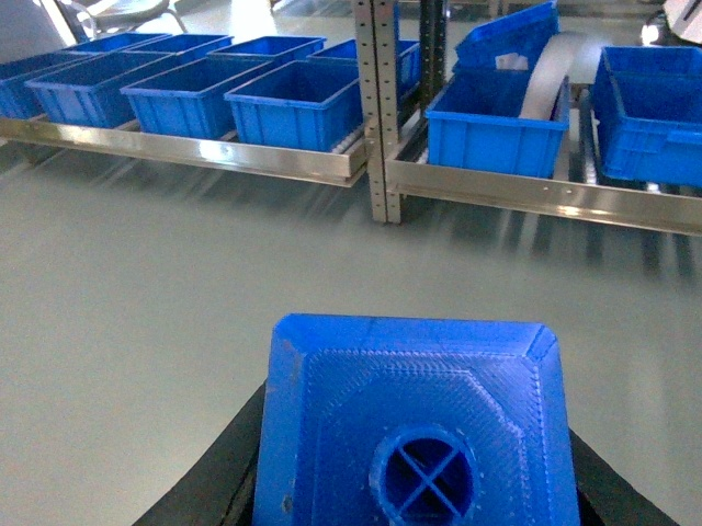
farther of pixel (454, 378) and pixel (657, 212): pixel (657, 212)
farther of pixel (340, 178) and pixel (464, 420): pixel (340, 178)
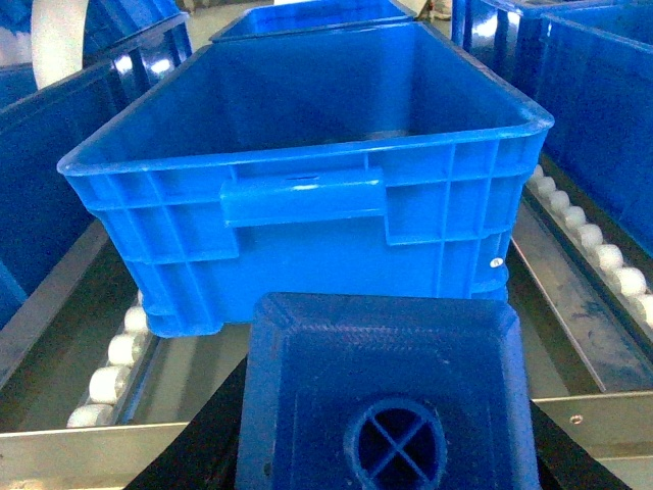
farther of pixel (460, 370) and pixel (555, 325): pixel (555, 325)
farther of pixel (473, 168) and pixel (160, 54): pixel (160, 54)
